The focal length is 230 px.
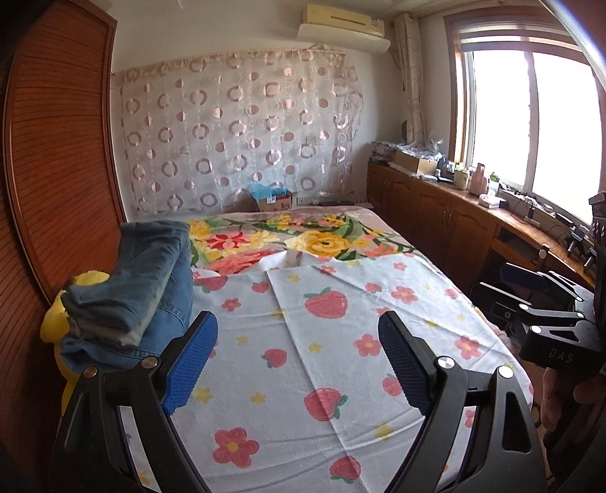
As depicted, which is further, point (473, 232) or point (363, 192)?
point (363, 192)

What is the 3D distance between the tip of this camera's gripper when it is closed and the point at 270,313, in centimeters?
25.9

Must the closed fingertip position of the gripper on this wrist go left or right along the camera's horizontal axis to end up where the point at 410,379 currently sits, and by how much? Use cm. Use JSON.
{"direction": "right", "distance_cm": 4.3}

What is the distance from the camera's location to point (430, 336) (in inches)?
12.56

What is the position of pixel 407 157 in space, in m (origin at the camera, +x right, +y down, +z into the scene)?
(0.915, -0.819, 1.670)

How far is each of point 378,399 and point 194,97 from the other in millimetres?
2147

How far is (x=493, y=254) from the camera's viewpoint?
41.80 inches

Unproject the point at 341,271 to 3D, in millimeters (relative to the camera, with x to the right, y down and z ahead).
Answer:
(92, 33, 483)

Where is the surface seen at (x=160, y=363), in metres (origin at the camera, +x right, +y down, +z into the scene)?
(-0.049, 0.038, 0.067)

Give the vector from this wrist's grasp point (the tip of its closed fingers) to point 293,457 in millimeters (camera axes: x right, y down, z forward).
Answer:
(-3, 179, 50)

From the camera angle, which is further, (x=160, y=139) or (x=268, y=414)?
(x=160, y=139)

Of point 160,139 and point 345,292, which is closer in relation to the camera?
point 345,292

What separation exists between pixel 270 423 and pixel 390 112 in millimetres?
2529

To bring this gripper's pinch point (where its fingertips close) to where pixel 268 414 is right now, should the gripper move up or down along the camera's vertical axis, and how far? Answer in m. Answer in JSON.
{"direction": "down", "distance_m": 0.150}

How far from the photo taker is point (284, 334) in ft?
1.117

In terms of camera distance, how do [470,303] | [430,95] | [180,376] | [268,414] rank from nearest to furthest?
[180,376] → [268,414] → [470,303] → [430,95]

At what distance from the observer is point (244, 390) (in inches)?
10.06

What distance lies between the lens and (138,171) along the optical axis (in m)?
1.650

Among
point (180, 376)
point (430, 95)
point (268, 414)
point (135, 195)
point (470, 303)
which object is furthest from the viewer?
point (135, 195)

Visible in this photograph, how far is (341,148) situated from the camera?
6.596ft

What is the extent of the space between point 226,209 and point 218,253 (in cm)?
111.9

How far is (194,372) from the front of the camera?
80 mm

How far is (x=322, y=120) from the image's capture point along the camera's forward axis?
6.039ft

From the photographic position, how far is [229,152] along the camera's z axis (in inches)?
71.23

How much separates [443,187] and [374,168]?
0.831 meters

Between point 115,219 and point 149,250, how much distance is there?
92.7 cm

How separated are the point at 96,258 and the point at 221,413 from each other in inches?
36.53
